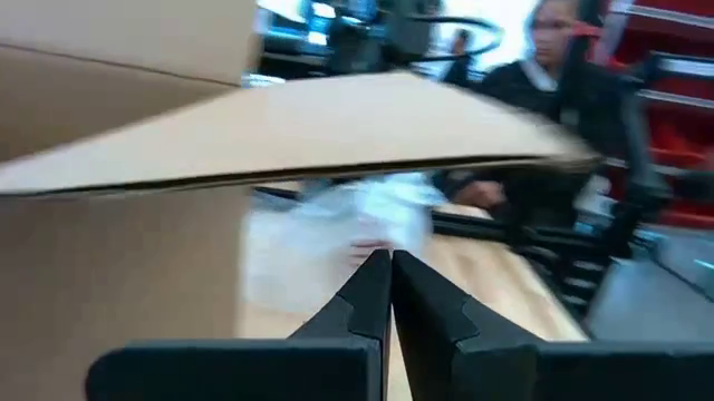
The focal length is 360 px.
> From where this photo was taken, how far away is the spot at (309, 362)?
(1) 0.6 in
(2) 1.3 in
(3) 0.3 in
(2)
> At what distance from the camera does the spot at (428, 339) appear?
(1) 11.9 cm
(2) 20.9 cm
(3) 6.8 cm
(3)
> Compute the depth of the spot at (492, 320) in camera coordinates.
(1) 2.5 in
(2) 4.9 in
(1)
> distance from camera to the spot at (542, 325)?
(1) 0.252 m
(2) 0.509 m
(2)
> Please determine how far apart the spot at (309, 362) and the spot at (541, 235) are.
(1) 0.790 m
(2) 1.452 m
(1)
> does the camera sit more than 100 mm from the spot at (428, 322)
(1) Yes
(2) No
(2)
